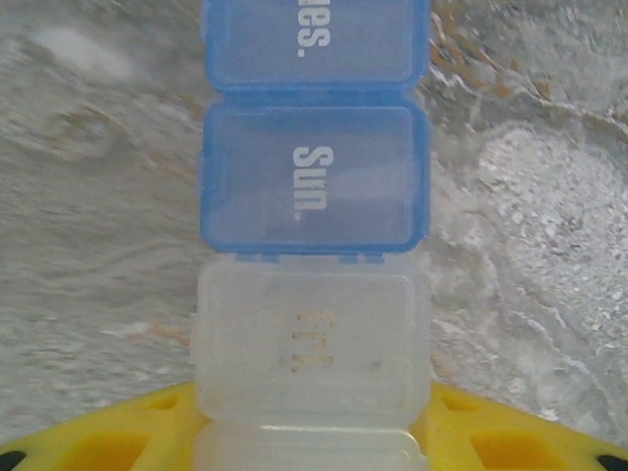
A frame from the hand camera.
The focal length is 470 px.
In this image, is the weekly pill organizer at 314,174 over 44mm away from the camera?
yes

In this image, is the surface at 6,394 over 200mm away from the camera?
no

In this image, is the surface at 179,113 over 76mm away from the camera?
yes

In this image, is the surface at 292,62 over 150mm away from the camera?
no

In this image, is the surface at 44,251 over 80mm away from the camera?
yes

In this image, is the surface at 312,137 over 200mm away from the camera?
no

